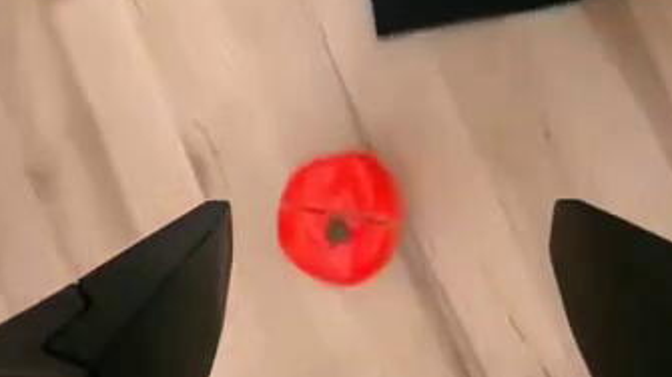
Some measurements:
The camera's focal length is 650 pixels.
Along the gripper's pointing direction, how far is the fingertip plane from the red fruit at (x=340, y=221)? 152 mm.
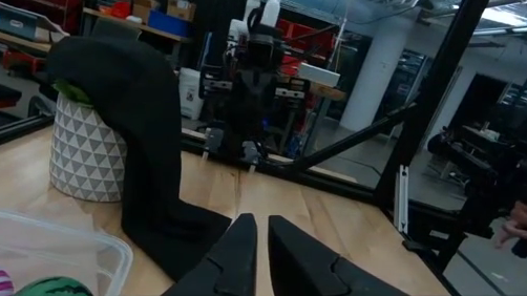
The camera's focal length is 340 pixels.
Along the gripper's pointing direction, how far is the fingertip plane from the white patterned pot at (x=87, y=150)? 321 mm.
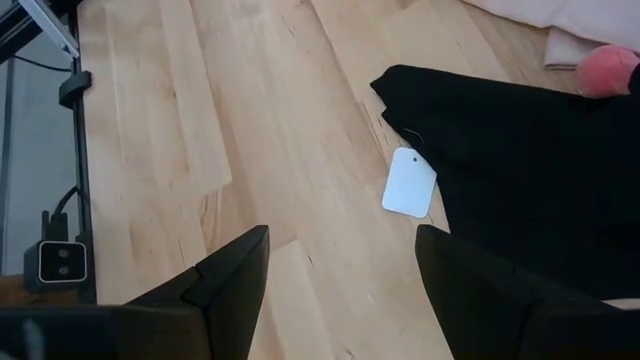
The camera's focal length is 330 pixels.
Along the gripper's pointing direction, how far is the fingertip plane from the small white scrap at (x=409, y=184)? 143 mm.
